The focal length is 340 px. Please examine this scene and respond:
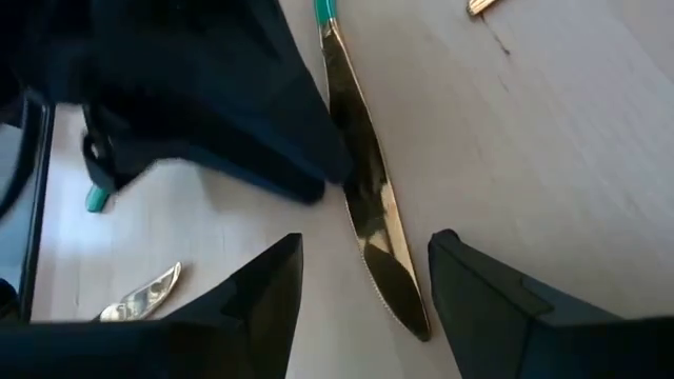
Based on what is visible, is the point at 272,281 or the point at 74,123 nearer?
the point at 272,281

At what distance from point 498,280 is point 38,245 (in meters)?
0.36

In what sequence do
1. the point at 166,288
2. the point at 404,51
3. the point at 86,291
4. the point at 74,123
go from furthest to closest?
the point at 74,123 → the point at 86,291 → the point at 166,288 → the point at 404,51

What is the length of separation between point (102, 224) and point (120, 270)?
4.3 cm

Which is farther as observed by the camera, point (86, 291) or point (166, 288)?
point (86, 291)

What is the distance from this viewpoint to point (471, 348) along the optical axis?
80 millimetres

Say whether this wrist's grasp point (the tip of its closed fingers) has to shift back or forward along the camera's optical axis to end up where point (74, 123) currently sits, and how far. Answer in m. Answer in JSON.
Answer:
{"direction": "forward", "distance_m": 0.173}

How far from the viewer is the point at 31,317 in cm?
27.0

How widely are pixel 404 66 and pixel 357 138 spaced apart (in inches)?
1.21

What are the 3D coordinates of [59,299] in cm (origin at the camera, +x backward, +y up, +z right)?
(-24.7, -8.0, -20.2)

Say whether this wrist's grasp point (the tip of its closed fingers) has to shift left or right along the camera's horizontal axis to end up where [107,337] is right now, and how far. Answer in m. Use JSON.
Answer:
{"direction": "left", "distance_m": 0.034}

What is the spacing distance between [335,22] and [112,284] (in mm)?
196

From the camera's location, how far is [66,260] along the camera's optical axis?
0.25 m

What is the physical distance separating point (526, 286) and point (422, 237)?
0.04 m

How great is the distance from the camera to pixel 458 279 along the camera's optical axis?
84 millimetres

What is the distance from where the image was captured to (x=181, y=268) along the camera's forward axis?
0.17m

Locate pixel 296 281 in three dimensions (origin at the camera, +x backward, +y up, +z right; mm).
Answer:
(-89, -24, -11)

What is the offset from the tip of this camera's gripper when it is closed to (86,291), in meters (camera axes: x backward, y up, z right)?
(-0.114, -0.048, -0.175)

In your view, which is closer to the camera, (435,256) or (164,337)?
(164,337)

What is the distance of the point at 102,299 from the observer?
0.21 meters

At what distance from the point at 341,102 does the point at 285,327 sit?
0.09 meters

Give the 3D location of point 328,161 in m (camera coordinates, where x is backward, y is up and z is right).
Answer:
(-0.118, 0.010, -0.003)

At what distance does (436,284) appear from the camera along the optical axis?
0.320 ft

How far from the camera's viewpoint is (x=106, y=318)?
0.19m

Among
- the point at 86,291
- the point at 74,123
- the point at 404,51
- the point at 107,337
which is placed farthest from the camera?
the point at 74,123

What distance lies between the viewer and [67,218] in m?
0.26

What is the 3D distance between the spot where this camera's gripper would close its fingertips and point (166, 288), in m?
0.11
